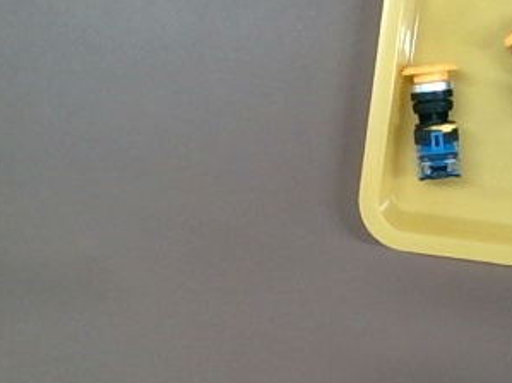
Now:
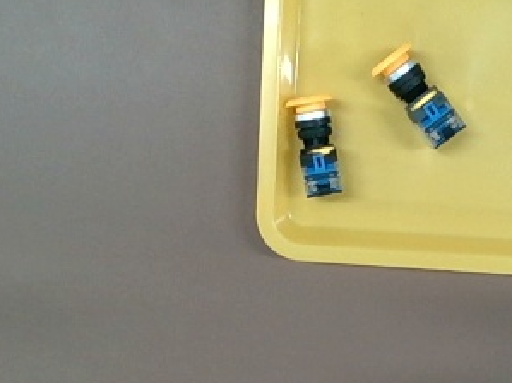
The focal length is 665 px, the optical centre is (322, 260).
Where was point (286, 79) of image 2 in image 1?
[404, 43]
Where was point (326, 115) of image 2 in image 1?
[448, 87]
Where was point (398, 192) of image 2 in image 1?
out of view
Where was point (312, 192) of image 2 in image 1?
[425, 174]
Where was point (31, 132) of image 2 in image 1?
[110, 87]
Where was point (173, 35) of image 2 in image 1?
out of view
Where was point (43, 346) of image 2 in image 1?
[108, 324]
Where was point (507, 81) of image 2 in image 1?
out of view
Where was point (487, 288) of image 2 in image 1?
out of view
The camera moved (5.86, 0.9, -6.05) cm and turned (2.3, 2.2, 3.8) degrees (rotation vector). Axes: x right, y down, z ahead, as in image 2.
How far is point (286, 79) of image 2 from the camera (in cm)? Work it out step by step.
In image 1: (404, 43)
Lens distortion: small
Corrected for the turn = (404, 43) rotated by (-2.3, -2.2, -3.8) degrees = (364, 69)
Shift in x = 364 - 286 = 78 px
Pixels from centre = 364 - 322 = 42 px
Depth = (focal length * move right - pixels from centre * move ahead) / shift = (665 * 5.86 - 42 * (-6.05)) / 78 = (3896.9 - (-254.1)) / 78 = 4151 / 78 = 53.2 cm
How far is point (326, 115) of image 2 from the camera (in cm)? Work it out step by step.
In image 1: (448, 87)
Lens distortion: small
Corrected for the turn = (448, 87) rotated by (-2.3, -2.2, -3.8) degrees = (410, 109)
Shift in x = 410 - 326 = 84 px
Pixels from centre = 410 - 322 = 88 px
Depth = (focal length * move right - pixels from centre * move ahead) / shift = (665 * 5.86 - 88 * (-6.05)) / 84 = (3896.9 - (-532.4)) / 84 = 4429.3 / 84 = 52.7 cm
